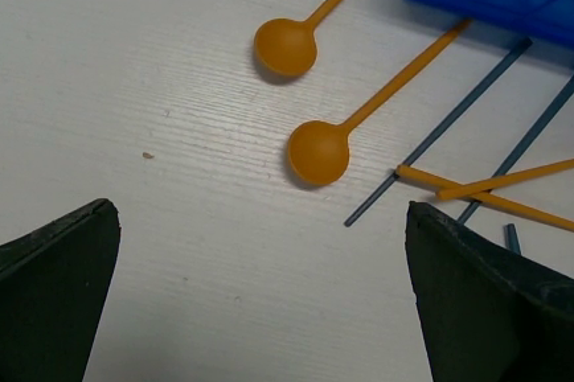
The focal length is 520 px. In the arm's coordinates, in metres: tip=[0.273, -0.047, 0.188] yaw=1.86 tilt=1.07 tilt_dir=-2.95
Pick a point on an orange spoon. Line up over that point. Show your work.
Orange spoon: pixel (283, 42)
Spot straight below the gripper: (221, 230)
Offset right in the picture ≈ 0.035 m
Offset up in the picture ≈ 0.117 m
Picture right, in the arm's axes = (cos(yaw), sin(yaw)) = (cos(1.86), sin(1.86)) = (-0.285, 0.958)
Picture up, in the arm's axes = (-sin(yaw), cos(yaw)) = (-0.958, -0.285)
Move = offset right × picture right + offset up × picture up = 0.035 × (-0.285, 0.958) + 0.117 × (-0.958, -0.285) = (-0.122, 0.000) m
New position = tip + move = (0.273, -0.047) + (-0.122, 0.000) = (0.151, -0.047) m
Distance to move = √((-0.122)² + 0.000²) = 0.122 m
Lined up already (within 0.02 m)? 0.122 ≥ 0.02, so no
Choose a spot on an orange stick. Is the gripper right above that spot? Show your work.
Orange stick: pixel (413, 175)
Spot straight below the gripper: (221, 230)
Offset right in the picture ≈ 0.122 m
Offset up in the picture ≈ 0.036 m
Picture right, in the arm's axes = (cos(yaw), sin(yaw)) = (cos(1.86), sin(1.86)) = (-0.285, 0.958)
Picture up, in the arm's axes = (-sin(yaw), cos(yaw)) = (-0.958, -0.285)
Move = offset right × picture right + offset up × picture up = 0.122 × (-0.285, 0.958) + 0.036 × (-0.958, -0.285) = (-0.069, 0.107) m
New position = tip + move = (0.273, -0.047) + (-0.069, 0.107) = (0.204, 0.060) m
Distance to move = √((-0.069)² + 0.107²) = 0.127 m
Lined up (within 0.02 m)? 0.127 ≥ 0.02, so no
